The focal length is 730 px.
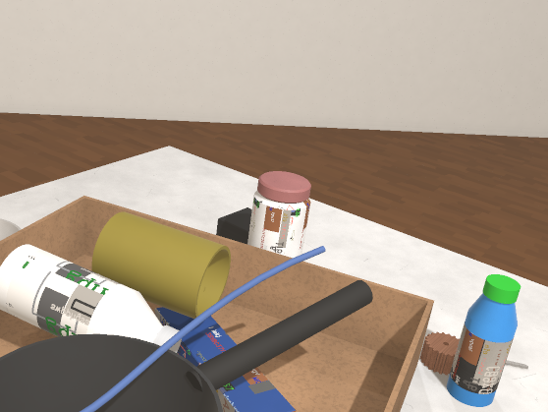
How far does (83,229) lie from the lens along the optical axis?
0.83 m

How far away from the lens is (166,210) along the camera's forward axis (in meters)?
0.99

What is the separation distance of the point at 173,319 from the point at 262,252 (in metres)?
0.13

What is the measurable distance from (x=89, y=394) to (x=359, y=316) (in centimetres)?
29.4

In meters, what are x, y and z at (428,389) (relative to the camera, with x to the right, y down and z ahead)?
(0.148, 0.176, 0.697)

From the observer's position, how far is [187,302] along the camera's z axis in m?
0.62

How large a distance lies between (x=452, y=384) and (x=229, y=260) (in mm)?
243

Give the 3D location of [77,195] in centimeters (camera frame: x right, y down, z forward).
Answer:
(-27.3, -1.5, 99.5)

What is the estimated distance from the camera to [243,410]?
0.57 m

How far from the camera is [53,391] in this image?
0.54 meters

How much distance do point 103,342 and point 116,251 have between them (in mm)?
114

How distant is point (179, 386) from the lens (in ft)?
1.74

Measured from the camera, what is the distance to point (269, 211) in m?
0.74

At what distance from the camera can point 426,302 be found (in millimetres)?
703
